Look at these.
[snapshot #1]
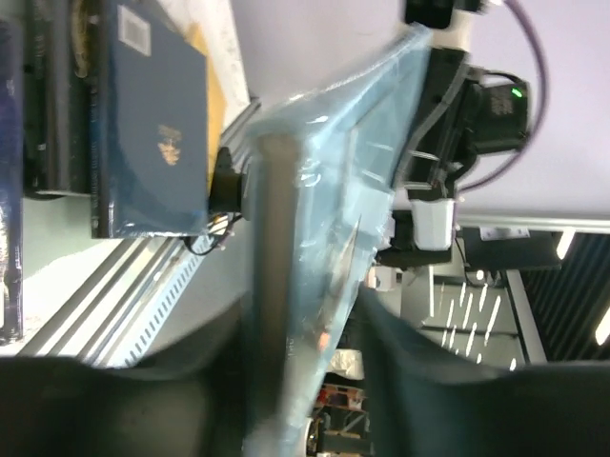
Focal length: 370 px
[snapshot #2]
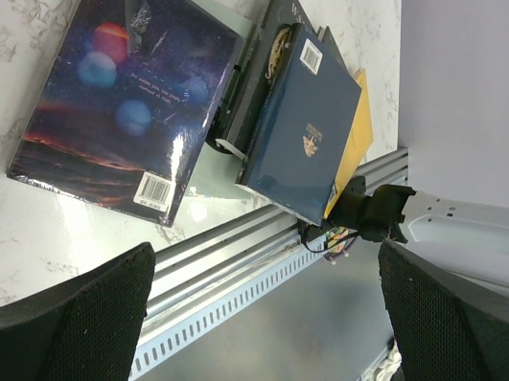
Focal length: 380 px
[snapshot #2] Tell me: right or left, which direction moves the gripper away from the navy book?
right
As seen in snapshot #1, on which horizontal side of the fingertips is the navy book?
left
